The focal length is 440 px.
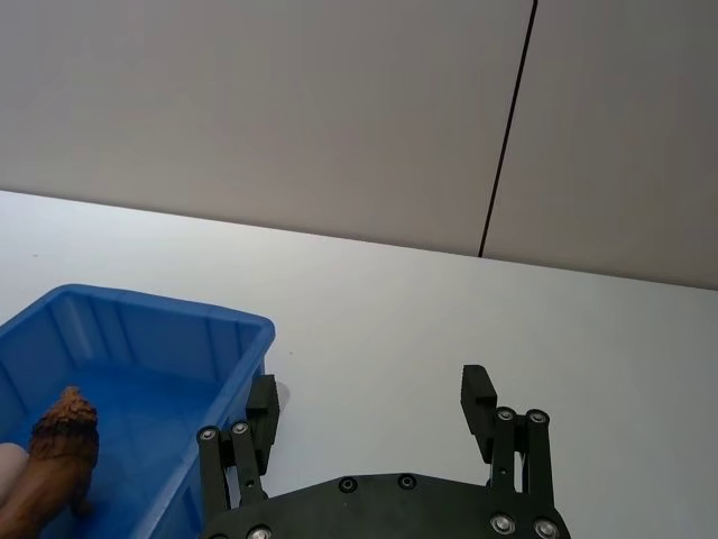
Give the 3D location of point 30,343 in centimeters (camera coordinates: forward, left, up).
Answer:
(31.0, 23.1, -5.2)

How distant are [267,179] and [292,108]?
96 mm

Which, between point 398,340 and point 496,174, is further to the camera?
point 496,174

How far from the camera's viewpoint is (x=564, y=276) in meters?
0.512

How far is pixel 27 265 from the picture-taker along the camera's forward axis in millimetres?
483

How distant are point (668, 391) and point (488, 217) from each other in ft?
0.818

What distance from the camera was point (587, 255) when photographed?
0.521 meters

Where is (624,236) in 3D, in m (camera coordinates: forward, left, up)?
(0.499, -0.304, 0.038)

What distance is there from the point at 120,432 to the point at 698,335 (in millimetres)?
528

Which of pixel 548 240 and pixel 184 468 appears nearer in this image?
pixel 184 468

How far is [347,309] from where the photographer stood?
0.449 m

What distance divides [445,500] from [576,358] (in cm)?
35.2

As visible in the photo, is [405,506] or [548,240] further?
[548,240]

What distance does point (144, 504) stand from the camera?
0.271m

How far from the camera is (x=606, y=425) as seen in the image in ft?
1.129

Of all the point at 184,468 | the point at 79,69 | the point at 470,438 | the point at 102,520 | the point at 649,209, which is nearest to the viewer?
the point at 184,468

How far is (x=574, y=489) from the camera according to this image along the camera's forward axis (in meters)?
0.299

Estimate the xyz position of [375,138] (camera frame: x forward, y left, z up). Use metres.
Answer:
(0.498, -0.020, 0.148)

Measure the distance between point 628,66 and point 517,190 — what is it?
0.498 feet

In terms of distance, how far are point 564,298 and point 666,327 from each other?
10.0 cm

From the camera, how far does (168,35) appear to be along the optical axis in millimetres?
483

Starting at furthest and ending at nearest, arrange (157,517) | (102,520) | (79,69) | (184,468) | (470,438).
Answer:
(79,69), (470,438), (102,520), (184,468), (157,517)

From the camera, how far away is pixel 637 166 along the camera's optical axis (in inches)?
17.95
